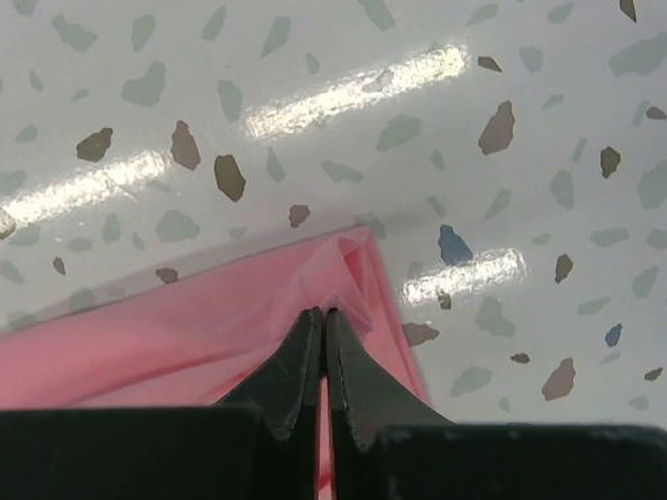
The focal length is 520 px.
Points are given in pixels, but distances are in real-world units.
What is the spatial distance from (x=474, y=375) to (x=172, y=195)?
161 mm

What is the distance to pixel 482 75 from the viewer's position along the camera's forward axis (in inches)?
8.36

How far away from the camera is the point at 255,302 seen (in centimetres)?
22.6

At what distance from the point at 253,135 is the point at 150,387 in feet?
0.403

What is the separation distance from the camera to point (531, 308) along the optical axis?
23.2 cm

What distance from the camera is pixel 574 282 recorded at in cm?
22.9

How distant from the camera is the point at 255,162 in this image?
223 mm

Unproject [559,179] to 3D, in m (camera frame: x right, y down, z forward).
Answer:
(0.096, -0.030, 0.220)

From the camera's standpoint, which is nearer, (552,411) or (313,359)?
(313,359)

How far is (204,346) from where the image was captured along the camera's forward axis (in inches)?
8.98

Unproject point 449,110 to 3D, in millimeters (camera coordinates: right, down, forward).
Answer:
(48, -58, 216)

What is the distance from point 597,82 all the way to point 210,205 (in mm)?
170

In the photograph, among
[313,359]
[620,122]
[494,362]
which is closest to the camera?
[313,359]

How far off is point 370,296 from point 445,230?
0.146 feet

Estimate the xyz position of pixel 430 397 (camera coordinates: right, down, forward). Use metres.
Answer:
(0.046, 0.070, 0.243)

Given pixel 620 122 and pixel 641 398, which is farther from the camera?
pixel 641 398

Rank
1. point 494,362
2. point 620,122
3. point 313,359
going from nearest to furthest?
point 313,359, point 620,122, point 494,362

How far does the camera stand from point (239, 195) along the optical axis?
0.226 metres

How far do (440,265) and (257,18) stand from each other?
5.10 inches

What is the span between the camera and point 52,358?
23.6 cm

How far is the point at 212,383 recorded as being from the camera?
0.229m

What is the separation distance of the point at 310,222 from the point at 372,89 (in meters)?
0.062
